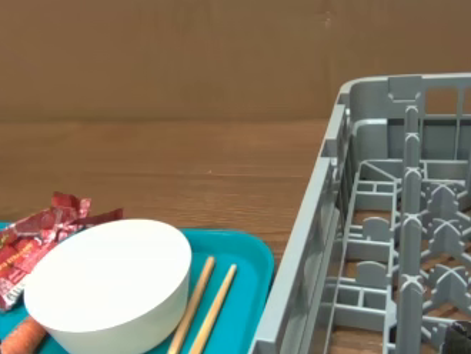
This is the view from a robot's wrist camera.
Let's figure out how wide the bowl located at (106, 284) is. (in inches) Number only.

4.5

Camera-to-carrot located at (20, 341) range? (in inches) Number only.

12.6

